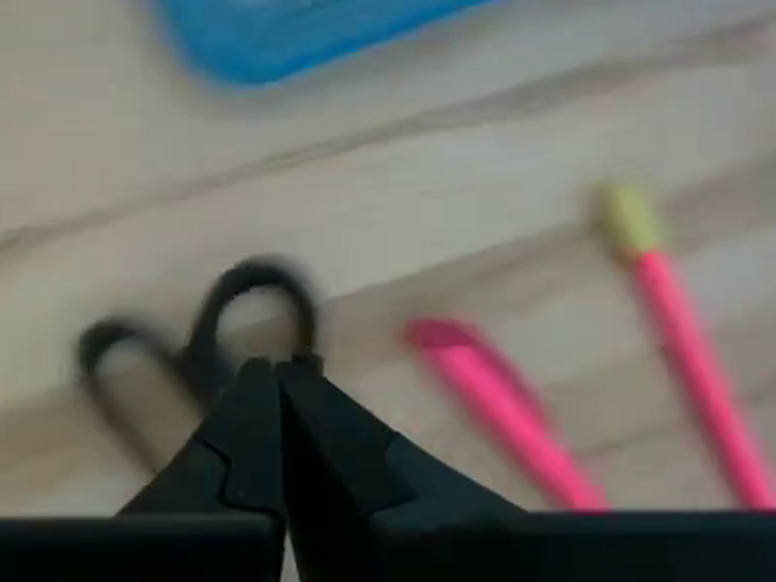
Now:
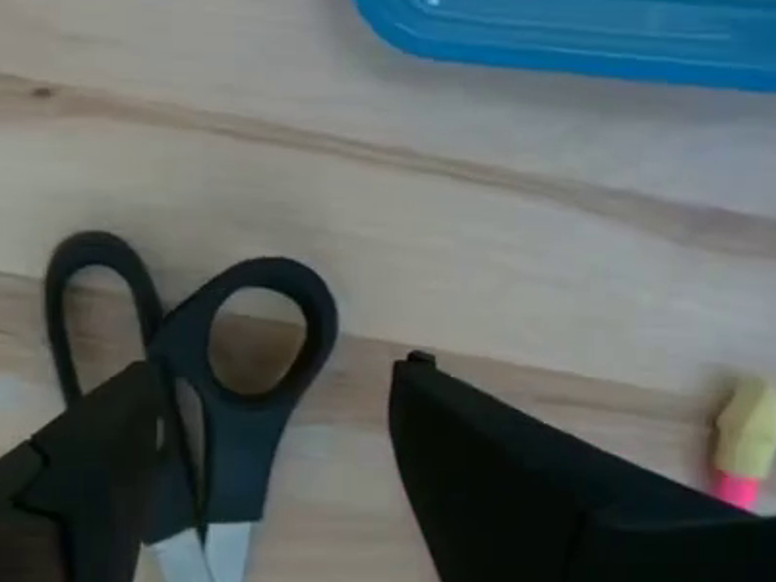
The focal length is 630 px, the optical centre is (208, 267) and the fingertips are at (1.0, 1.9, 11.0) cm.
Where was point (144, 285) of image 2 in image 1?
[157, 337]
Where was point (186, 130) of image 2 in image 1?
[132, 213]
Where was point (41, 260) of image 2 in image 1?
[67, 365]
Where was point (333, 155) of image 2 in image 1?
[251, 177]
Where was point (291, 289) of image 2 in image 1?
[267, 279]
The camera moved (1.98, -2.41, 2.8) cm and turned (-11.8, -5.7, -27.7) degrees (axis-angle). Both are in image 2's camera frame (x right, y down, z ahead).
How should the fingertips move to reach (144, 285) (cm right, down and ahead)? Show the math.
Same point in image 1: (157, 337)
Lens distortion: small
Without the rotation = (157, 337) rotated by (11.8, 5.7, 27.7) degrees = (222, 195)
Shift in y = 195 - 285 = -90 px
Pixels from centre = 195 - 267 = -72 px
Depth = (focal length * move down - pixels from centre * move ahead) / shift = (630 * (-2.41) - (-72) * 2.8) / (-90) = (-1518.3 - (-201.6)) / (-90) = -1316.7 / (-90) = 14.6 cm
Right of the camera = (x - centre x) * depth / focal length = (144 - 208) * 14.6 / 630 = -1.5 cm
Down from the camera = (y - centre y) * depth / focal length = (285 - 267) * 14.6 / 630 = 0.4 cm
From the fingertips = (right, down, depth) - fingertips = (-1.5, 0.4, 14.6) - (1.0, 1.9, 11.0) = (-2.5, -1.5, 3.6) cm
Between the fingers? no
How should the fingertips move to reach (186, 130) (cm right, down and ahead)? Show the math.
Same point in image 1: (132, 213)
Lens distortion: small
Without the rotation = (132, 213) rotated by (11.8, 5.7, 27.7) degrees = (258, 68)
Shift in x = 258 - 186 = 72 px
Pixels from centre = 258 - 208 = 50 px
Depth = (focal length * move right - pixels from centre * move ahead) / shift = (630 * 1.98 - 50 * 2.8) / 72 = (1247.4 - 140) / 72 = 1107.4 / 72 = 15.4 cm
Right of the camera = (x - centre x) * depth / focal length = (186 - 208) * 15.4 / 630 = -0.5 cm
Down from the camera = (y - centre y) * depth / focal length = (130 - 267) * 15.4 / 630 = -3.3 cm
From the fingertips = (right, down, depth) - fingertips = (-0.5, -3.3, 15.4) - (1.0, 1.9, 11.0) = (-1.5, -5.2, 4.4) cm
Between the fingers? no
